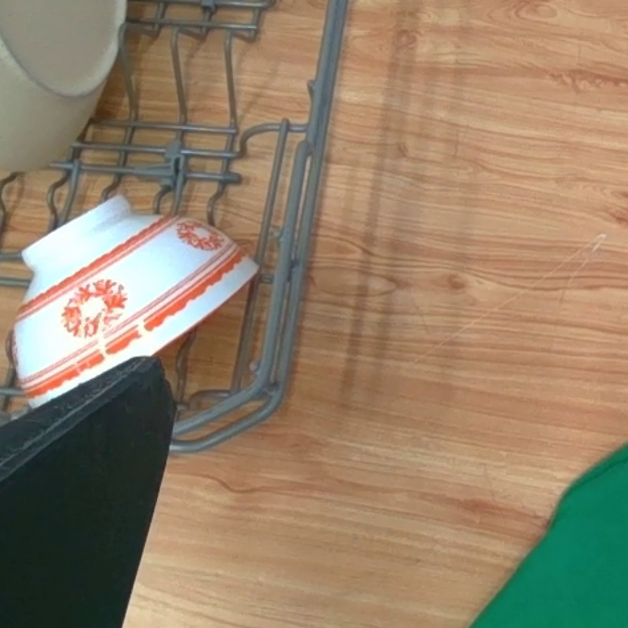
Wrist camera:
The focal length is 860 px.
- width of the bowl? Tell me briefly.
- Somewhere near 9.3 centimeters.
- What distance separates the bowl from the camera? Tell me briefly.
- 33.2 centimeters.
